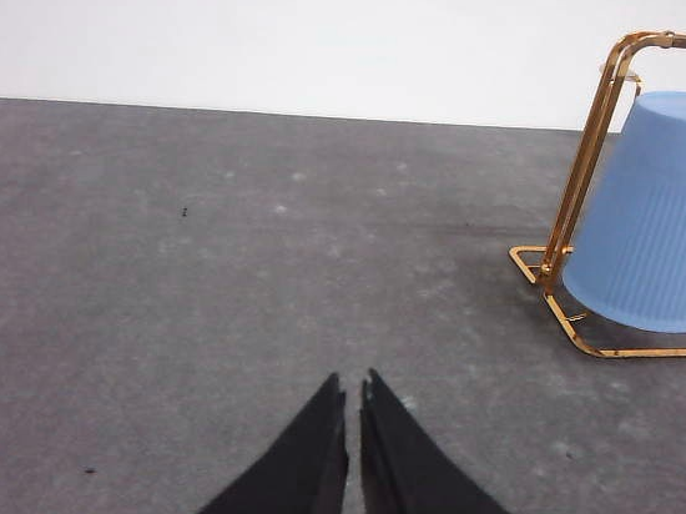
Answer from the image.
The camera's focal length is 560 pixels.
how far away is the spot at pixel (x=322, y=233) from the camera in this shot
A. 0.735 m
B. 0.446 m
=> B
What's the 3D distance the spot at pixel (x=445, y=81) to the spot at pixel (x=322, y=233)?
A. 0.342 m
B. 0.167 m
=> A
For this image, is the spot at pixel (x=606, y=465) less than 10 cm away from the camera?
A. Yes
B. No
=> B
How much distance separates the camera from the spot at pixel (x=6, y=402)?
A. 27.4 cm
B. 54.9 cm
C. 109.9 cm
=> A
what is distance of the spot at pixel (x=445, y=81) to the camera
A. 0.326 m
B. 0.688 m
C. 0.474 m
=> B
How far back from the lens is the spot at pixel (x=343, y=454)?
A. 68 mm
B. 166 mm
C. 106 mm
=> C
